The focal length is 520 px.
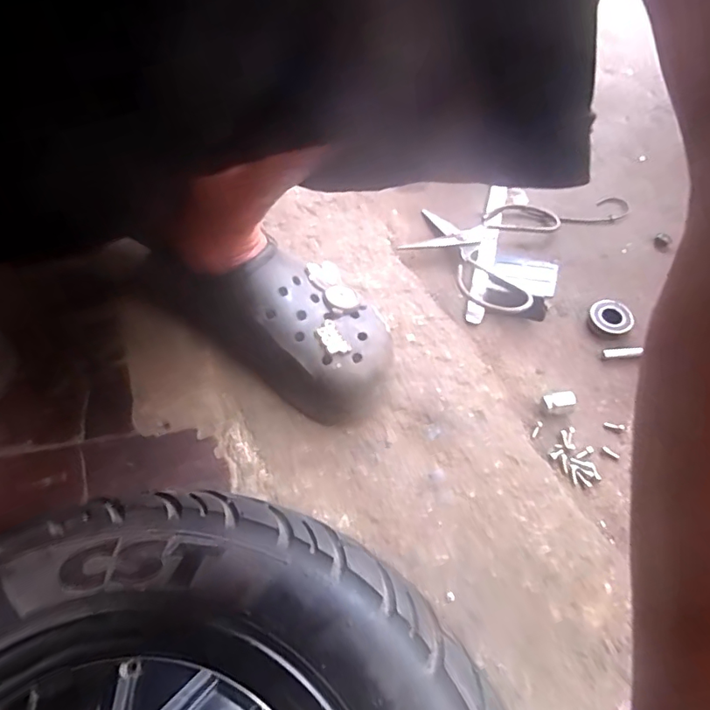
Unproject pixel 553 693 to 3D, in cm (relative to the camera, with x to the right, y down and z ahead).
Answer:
(12.6, 21.4, 32.0)

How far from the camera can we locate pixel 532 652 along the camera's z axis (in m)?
0.333

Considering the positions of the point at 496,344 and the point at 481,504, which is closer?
the point at 481,504

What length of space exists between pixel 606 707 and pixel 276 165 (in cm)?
37.6

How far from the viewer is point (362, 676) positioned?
23.9 cm

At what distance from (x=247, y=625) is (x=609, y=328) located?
43.2cm

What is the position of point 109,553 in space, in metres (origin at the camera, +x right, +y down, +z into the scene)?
(-0.129, 0.106, 0.278)

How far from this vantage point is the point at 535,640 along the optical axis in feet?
1.109

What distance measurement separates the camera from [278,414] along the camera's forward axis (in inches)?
16.53

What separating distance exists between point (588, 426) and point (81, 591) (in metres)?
0.405

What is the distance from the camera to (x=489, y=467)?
1.334 feet

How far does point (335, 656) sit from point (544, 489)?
9.11 inches

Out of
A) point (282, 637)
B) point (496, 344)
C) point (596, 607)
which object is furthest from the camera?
point (496, 344)

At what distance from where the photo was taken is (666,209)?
653 millimetres

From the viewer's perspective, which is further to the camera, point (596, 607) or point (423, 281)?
point (423, 281)

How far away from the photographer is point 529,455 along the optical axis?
429 millimetres

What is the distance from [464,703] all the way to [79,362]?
1.254ft

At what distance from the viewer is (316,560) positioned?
270 mm

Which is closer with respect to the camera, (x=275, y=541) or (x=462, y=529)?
(x=275, y=541)

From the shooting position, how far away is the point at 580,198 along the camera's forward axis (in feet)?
2.125

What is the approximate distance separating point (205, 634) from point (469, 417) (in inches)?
10.23

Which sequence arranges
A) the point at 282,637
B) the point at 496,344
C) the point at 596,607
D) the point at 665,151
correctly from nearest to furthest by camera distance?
the point at 282,637 < the point at 596,607 < the point at 496,344 < the point at 665,151

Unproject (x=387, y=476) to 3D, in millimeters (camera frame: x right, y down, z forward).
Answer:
(26, 94, 397)
